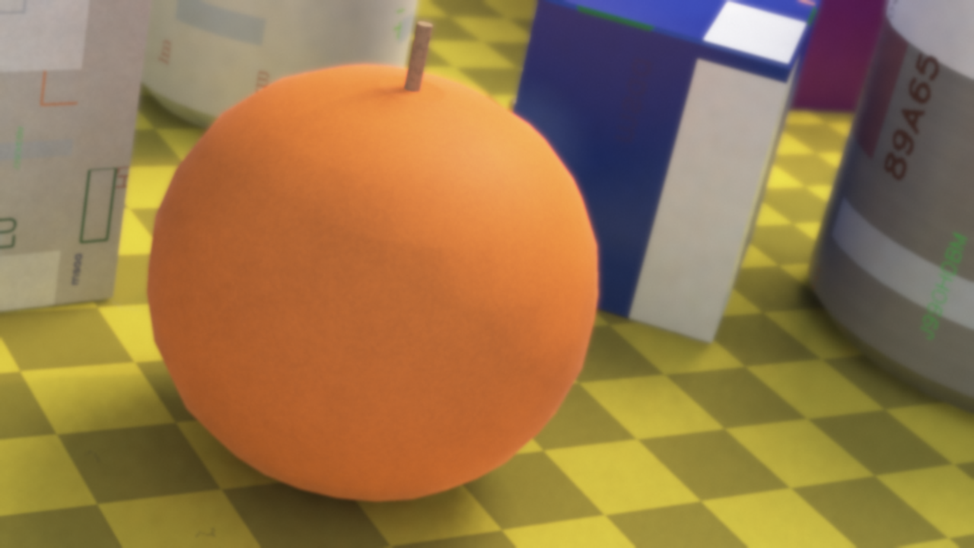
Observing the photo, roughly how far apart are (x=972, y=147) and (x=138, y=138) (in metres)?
0.176

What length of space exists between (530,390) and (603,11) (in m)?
0.105

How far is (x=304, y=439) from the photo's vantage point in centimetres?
25.5

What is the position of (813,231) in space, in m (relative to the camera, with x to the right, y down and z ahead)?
(0.077, -0.010, 0.426)

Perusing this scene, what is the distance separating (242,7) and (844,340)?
5.72 inches

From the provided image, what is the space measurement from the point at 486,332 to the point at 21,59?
3.75 inches

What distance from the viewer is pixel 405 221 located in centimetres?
24.7

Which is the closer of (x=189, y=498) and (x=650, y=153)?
(x=189, y=498)

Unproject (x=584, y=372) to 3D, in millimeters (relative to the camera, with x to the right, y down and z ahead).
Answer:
(18, 18, 337)

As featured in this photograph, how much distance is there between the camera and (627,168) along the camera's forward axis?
349 mm

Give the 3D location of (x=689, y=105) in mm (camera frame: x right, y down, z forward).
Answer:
(38, -32, 341)

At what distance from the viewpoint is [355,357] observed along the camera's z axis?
247 mm

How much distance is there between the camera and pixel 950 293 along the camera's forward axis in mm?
344

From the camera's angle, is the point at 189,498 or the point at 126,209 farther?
the point at 126,209

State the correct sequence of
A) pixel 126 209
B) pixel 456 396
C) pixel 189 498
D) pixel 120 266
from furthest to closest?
pixel 126 209
pixel 120 266
pixel 189 498
pixel 456 396

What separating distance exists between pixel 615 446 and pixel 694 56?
76 millimetres

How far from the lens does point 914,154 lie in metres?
0.346

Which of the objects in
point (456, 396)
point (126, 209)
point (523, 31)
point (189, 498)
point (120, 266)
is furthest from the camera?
point (523, 31)

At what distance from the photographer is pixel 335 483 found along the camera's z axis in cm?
26.2

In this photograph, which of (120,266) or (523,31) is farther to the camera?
(523,31)

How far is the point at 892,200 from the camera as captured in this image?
352mm

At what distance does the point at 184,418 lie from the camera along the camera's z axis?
0.293 meters

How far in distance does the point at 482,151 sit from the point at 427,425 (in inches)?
1.57
